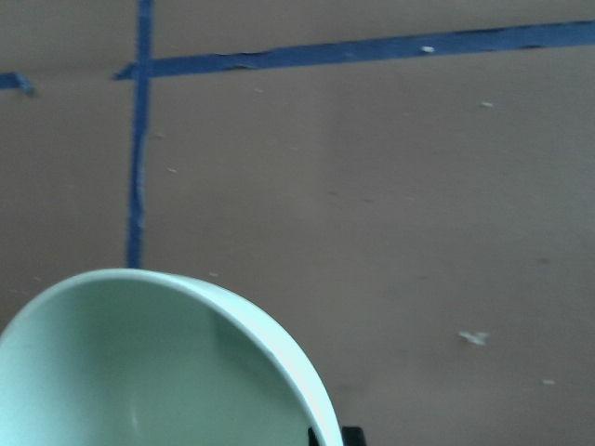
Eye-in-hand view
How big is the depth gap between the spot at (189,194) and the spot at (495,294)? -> roughly 1.8 inches
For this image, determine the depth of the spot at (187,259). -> roughly 8.8 inches
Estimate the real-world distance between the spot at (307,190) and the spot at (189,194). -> roughly 2.5 inches
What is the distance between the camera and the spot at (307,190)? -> roughly 8.1 inches
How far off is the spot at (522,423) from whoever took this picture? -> roughly 6.8 inches
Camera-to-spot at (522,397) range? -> roughly 6.8 inches
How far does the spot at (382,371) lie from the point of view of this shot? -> roughly 7.5 inches
